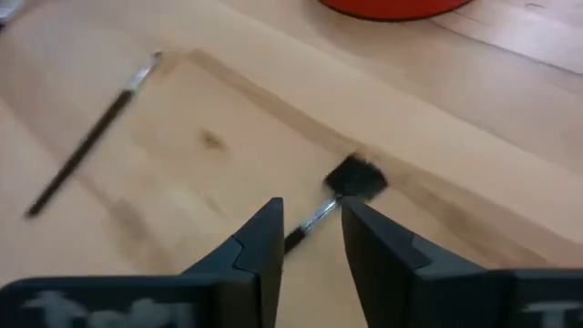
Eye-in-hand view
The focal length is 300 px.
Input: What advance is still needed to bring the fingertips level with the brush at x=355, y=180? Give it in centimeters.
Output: About 4.6 cm
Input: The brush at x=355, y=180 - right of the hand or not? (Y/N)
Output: Y
